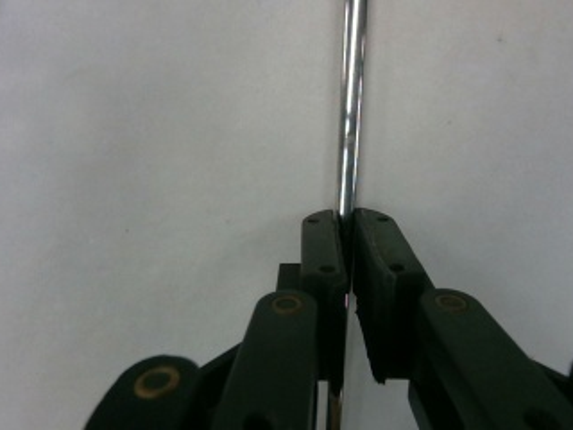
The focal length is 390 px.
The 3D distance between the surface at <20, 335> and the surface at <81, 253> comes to 3.1 cm.
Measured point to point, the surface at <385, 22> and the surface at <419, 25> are 0.9 cm apart.
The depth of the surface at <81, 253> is 11.4 cm.
